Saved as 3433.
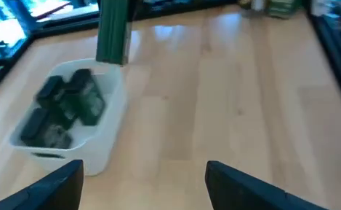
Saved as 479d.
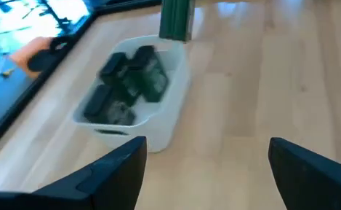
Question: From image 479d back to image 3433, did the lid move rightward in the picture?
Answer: No

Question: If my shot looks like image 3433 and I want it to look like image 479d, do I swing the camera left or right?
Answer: Left

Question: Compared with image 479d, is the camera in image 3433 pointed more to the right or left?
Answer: Right

